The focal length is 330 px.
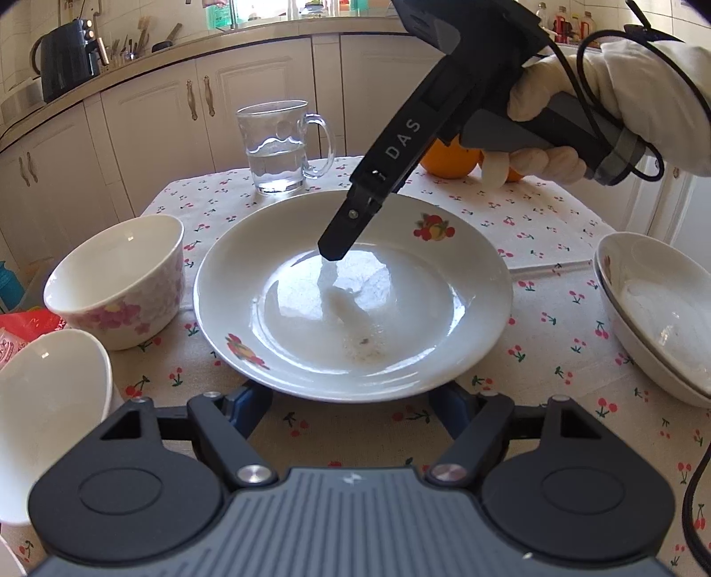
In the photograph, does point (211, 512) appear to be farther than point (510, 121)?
No

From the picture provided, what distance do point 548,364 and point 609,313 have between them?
0.057m

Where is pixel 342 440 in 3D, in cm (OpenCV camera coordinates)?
(-0.4, 6.5, 14.3)

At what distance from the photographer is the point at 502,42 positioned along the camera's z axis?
0.352ft

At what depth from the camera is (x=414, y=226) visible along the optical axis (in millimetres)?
222

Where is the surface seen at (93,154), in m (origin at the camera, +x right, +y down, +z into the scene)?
(-0.943, -0.526, 0.849)

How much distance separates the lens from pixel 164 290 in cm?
17.1

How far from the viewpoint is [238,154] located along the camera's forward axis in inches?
39.29

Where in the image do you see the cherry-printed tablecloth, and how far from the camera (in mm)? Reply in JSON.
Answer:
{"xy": [556, 222], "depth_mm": 299}

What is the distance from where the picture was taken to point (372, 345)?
6.65 inches

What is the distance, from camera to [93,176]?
89.9 cm

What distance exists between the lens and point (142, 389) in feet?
0.532

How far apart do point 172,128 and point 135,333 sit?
3.413ft

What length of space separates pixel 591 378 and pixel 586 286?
3.81 inches

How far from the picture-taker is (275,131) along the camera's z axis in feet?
0.988

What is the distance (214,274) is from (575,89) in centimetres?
22.7

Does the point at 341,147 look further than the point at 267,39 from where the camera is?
Yes

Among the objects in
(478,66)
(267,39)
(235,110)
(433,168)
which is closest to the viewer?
(478,66)
